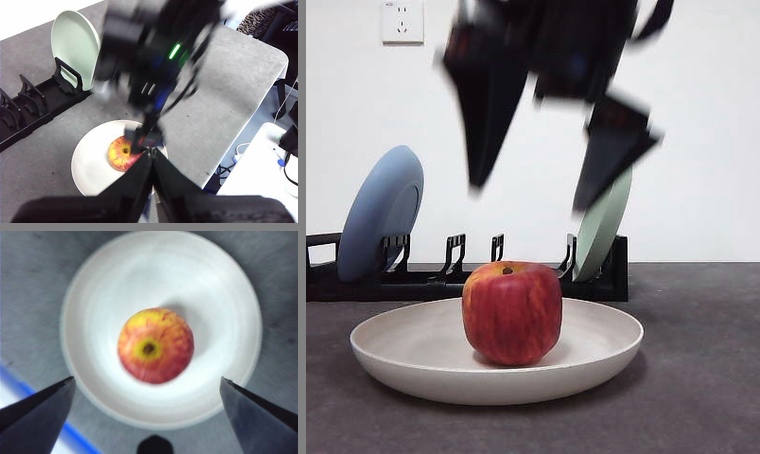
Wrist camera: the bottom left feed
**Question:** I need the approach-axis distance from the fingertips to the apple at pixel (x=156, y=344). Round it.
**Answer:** Around 2 inches

